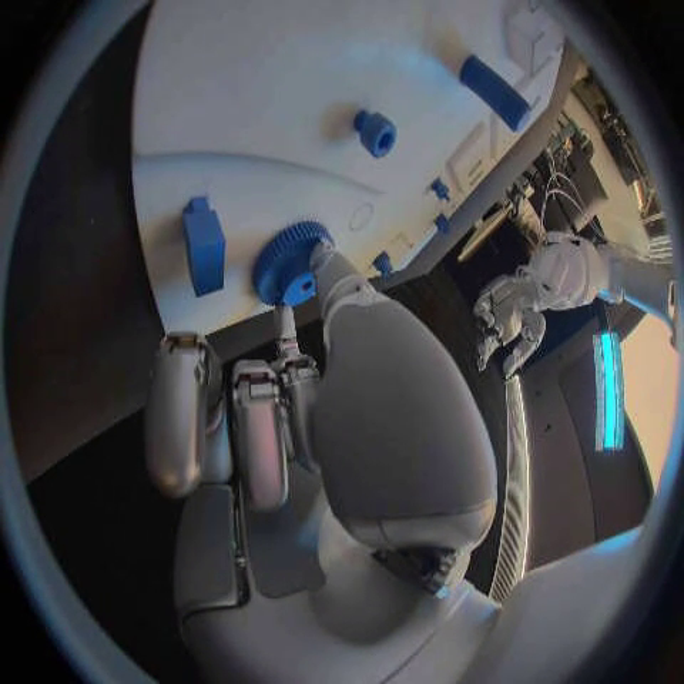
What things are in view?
A white board with several blue parts on it, a toothed blue gear, two robot hands, and some cables and equipment in the background.
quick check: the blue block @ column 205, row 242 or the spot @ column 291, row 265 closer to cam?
blue block
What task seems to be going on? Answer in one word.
Assembly
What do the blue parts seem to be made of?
Blue plastic
